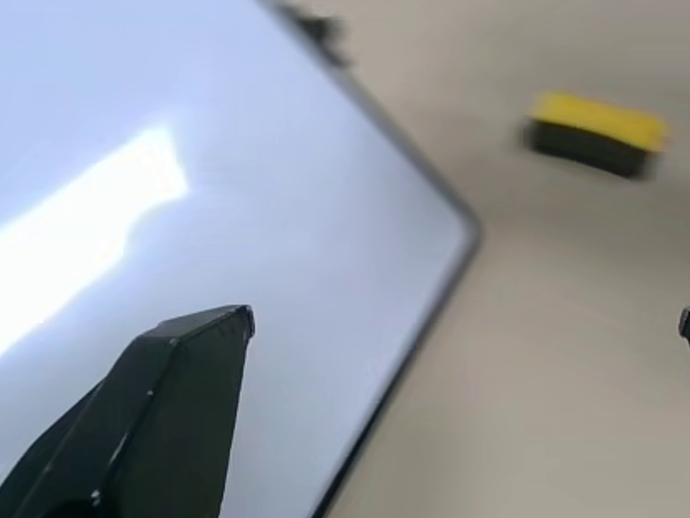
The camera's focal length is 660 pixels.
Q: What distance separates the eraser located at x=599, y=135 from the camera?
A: Approx. 336 mm.
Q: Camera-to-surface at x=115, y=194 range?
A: Approx. 197 mm.
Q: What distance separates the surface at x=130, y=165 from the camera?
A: Approx. 203 mm.
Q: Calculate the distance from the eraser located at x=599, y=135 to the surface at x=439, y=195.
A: Approx. 120 mm.
